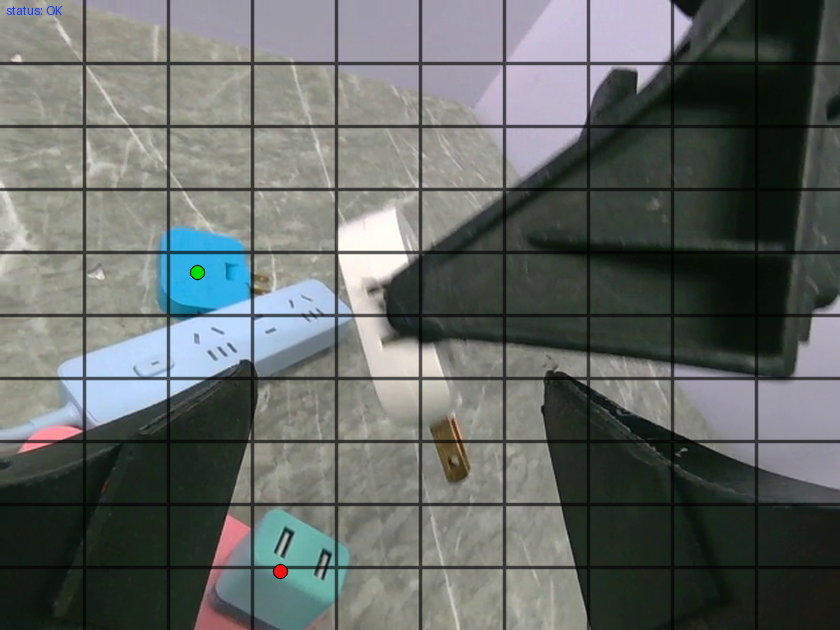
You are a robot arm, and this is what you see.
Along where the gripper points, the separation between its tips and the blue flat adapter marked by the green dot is 147 mm.
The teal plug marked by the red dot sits 99 mm from the gripper's fingertips.
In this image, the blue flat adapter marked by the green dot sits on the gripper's left.
